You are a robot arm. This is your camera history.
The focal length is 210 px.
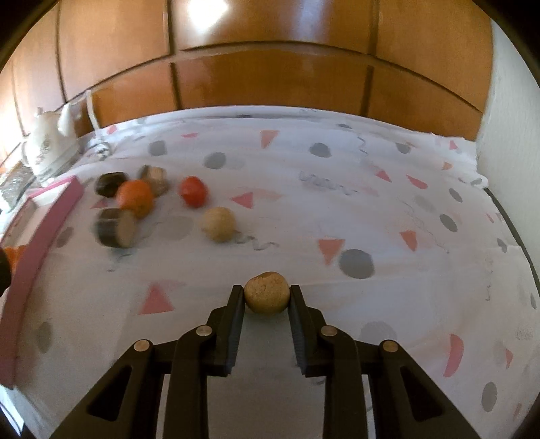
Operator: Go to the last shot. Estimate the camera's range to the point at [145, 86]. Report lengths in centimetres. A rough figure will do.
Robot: 31 centimeters
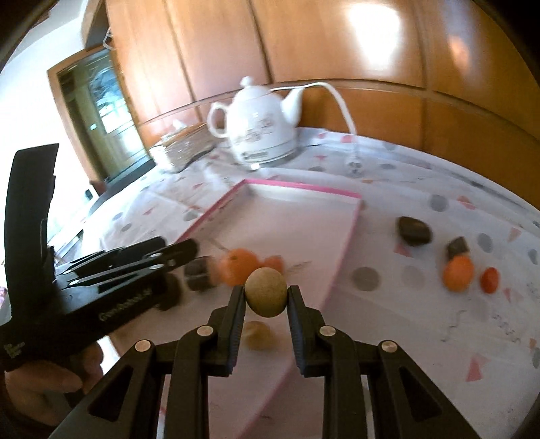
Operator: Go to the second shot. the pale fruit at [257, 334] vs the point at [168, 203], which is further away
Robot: the point at [168, 203]
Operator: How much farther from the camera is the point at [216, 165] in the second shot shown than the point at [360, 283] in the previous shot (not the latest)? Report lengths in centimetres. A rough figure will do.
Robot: 33 centimeters
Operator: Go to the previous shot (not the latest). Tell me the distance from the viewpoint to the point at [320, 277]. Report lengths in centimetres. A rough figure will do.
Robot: 14 centimeters
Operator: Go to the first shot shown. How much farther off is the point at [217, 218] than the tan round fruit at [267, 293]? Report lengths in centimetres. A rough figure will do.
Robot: 5 centimeters
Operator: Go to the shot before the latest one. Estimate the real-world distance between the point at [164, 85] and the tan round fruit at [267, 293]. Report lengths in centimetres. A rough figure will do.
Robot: 45 centimeters
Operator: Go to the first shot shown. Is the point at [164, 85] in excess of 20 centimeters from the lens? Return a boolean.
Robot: true
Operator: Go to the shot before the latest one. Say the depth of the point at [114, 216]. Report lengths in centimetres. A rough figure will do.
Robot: 14 centimeters
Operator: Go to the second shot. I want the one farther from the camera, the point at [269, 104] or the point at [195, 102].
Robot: the point at [195, 102]
